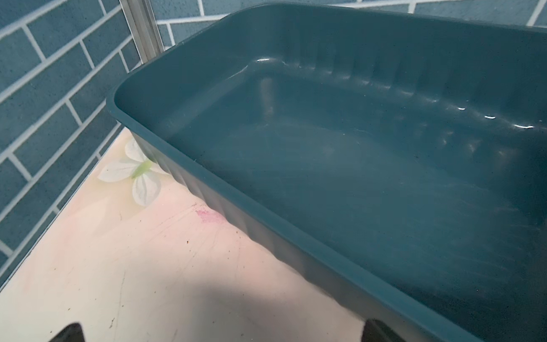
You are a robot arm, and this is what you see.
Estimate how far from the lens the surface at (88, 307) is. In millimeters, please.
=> 185
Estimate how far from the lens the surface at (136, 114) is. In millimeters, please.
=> 267
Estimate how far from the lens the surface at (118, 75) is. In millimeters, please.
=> 389
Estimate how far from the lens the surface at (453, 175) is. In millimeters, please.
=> 247
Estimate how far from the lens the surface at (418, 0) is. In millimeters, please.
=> 380
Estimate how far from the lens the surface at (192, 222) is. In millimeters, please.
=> 231
